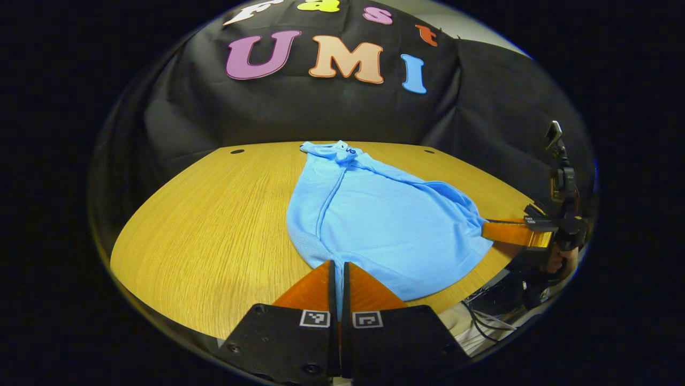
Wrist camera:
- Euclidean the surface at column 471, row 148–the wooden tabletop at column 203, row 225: 103.4 cm
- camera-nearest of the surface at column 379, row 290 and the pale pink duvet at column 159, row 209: pale pink duvet not visible
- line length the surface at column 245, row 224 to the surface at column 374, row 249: 16.0 cm
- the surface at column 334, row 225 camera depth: 21.2 cm
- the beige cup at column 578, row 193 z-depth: not in view
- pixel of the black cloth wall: column 299, row 112
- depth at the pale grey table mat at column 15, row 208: no pale grey table mat in view
